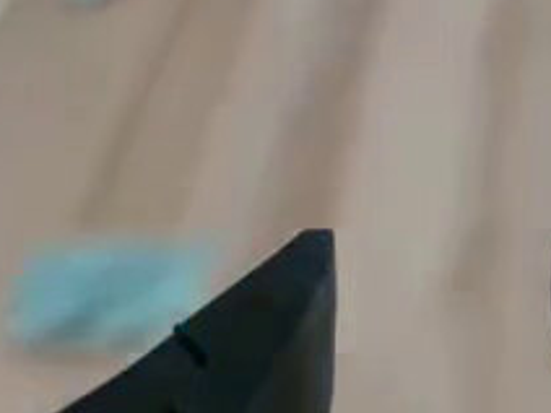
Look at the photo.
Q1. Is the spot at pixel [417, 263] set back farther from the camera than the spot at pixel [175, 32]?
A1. no

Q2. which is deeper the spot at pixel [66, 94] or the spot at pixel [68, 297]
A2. the spot at pixel [66, 94]

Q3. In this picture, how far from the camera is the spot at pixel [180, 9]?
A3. approx. 0.308 m

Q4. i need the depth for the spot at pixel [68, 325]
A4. approx. 0.249 m

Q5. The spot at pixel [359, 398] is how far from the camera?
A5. approx. 0.222 m

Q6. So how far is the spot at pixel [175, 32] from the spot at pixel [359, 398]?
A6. approx. 0.149 m

